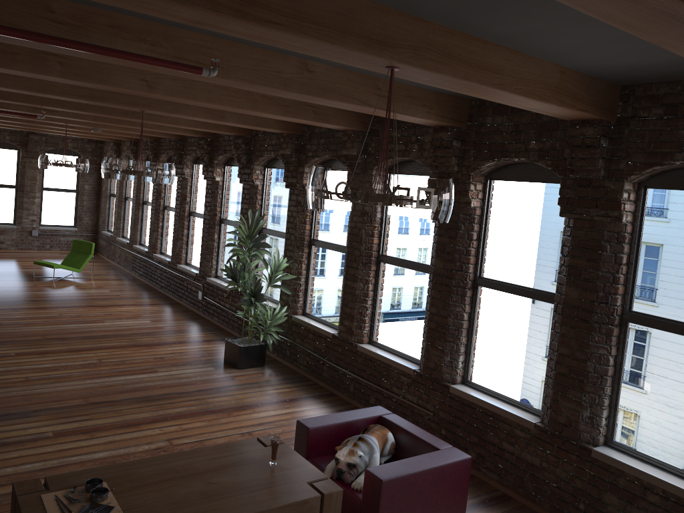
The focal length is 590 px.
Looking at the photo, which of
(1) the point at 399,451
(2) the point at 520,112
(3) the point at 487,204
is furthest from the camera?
(3) the point at 487,204

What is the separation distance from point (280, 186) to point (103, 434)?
4.41m

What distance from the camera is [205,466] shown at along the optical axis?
3875mm

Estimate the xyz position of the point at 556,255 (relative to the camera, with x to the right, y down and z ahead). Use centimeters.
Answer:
(181, 22, 498)

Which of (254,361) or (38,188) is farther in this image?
(38,188)

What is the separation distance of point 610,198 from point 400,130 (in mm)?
2506

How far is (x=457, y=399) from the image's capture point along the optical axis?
555cm

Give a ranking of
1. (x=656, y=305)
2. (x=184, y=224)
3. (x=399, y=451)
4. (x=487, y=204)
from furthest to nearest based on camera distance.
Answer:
(x=184, y=224)
(x=487, y=204)
(x=399, y=451)
(x=656, y=305)

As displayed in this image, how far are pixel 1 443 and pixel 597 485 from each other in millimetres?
4859

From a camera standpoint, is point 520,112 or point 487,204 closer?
point 520,112

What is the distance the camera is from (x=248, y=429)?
5.85m

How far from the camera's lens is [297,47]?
2.96 meters

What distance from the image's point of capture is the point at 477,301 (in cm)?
562

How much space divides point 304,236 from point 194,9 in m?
5.62

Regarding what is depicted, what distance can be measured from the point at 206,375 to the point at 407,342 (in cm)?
263

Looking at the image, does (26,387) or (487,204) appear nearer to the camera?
(487,204)

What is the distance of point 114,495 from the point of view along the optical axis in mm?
3429

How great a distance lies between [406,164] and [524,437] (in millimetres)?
3020

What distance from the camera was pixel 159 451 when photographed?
5208 mm

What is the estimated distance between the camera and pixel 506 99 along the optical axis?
3867mm

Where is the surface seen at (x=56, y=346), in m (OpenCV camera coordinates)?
(-3.81, 1.57, 7.90)

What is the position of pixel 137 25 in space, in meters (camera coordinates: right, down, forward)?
(-1.29, -1.29, 3.73)

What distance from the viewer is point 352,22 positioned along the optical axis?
9.56ft
